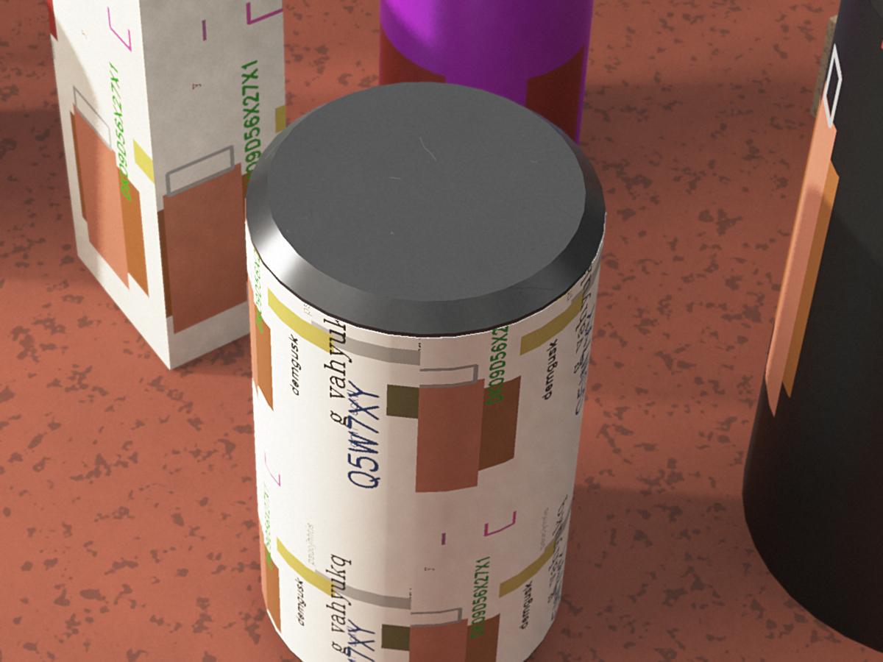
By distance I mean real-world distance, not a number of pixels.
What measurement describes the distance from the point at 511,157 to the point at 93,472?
0.153 metres

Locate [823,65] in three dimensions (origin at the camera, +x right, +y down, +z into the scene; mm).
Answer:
(102, -71, 591)

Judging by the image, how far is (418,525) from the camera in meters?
0.423

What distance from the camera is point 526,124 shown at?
0.416 metres

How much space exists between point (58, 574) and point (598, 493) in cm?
12.4

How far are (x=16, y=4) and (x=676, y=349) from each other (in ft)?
0.716

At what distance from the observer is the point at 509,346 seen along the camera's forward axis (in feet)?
1.286

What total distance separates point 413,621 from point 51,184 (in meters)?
0.189

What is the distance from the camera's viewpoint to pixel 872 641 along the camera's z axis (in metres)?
0.484

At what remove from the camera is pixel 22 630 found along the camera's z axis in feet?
1.581

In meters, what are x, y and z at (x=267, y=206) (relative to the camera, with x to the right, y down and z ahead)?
(-0.031, -0.022, 0.399)

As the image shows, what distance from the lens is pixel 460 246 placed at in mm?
394

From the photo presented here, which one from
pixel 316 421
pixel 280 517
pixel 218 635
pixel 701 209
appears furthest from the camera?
pixel 701 209

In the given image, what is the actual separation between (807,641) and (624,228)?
13.2 cm

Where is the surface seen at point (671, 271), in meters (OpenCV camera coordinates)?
(0.058, -0.015, 0.563)

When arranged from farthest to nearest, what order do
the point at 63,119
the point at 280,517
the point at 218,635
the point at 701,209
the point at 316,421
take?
1. the point at 701,209
2. the point at 63,119
3. the point at 218,635
4. the point at 280,517
5. the point at 316,421

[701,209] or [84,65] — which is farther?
[701,209]

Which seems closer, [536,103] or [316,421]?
[316,421]

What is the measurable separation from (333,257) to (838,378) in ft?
0.372

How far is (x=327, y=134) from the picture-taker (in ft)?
1.353

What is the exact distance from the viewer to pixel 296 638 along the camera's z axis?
46.9 cm

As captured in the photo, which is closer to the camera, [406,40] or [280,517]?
[280,517]

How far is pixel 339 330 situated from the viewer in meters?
0.389
